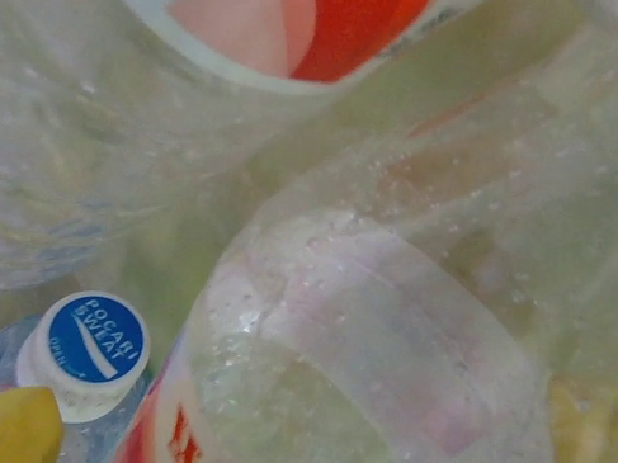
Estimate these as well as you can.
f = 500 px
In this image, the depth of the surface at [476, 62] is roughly 8.6 cm.
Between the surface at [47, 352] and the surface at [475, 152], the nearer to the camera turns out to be the surface at [475, 152].
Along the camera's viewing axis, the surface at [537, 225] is 9.1 cm out.
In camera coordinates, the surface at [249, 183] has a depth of 12.3 cm.
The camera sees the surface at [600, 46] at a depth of 7.6 cm.
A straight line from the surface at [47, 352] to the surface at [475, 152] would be 11.1 cm long.
